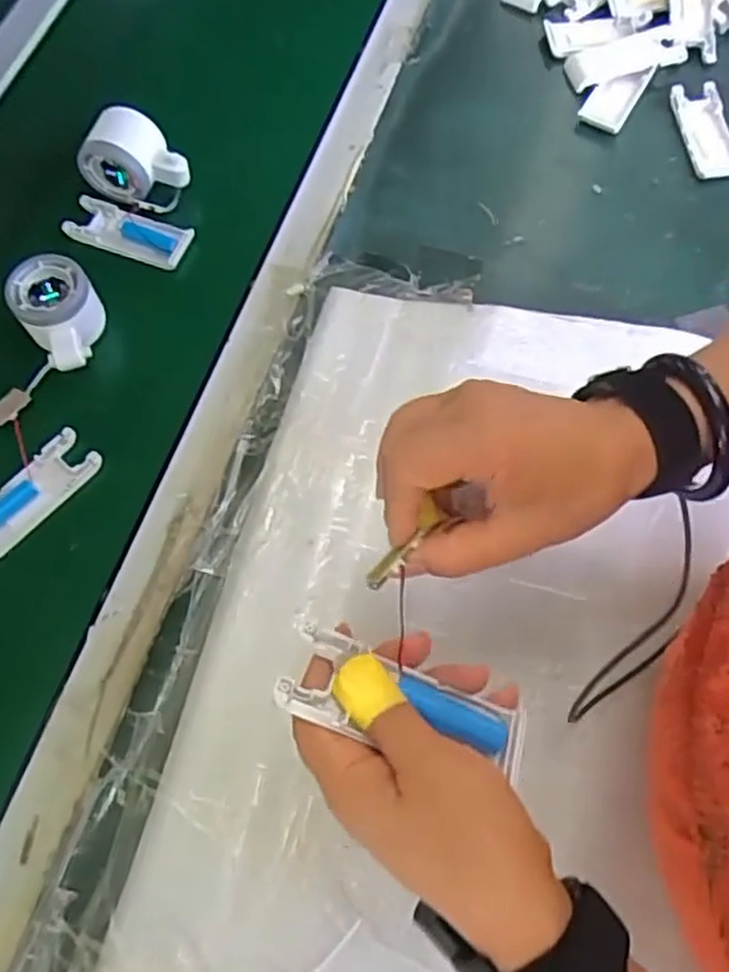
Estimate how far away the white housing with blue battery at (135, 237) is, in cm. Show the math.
Edges: (65, 220), (182, 258)
True size ≈ 10.4 cm
Size in the image = sqrt((182 - 65)^2 + (258 - 220)^2) = 123 px
Focal length ≈ 720 px
Depth = focal length * true size / size in the image = 720 * 10.4 / 123 = 60.9 cm
